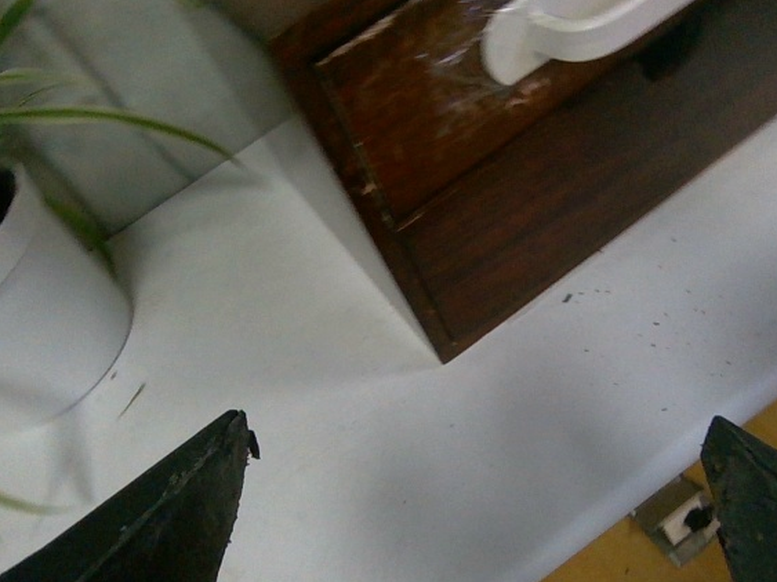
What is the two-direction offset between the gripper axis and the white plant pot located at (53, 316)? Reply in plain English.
Aligning the claw with the white plant pot located at (53, 316) in the gripper's frame takes 267 millimeters to the left and 118 millimeters down.
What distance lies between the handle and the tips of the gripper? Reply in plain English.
Straight-line range from the fingertips to the handle: 173 millimeters.
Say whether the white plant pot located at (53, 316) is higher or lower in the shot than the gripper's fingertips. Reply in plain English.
The white plant pot located at (53, 316) is higher in the shot.
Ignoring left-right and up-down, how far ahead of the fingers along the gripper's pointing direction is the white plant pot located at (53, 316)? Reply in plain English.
Along the tool axis, the white plant pot sits beyond the tool tip by 262 millimeters.
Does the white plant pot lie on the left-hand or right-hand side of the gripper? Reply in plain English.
To line up with the white plant pot, the gripper must shift left.
